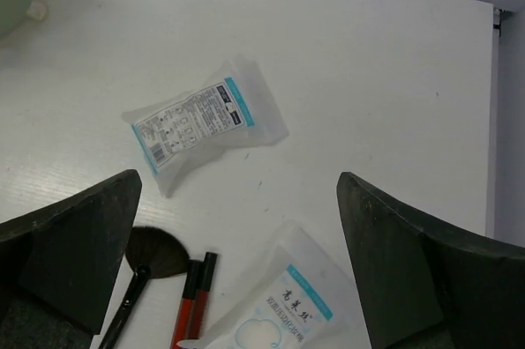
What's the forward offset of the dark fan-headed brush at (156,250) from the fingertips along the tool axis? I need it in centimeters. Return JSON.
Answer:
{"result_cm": 5.8}
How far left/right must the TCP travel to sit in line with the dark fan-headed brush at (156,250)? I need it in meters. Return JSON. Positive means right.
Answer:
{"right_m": -0.093}
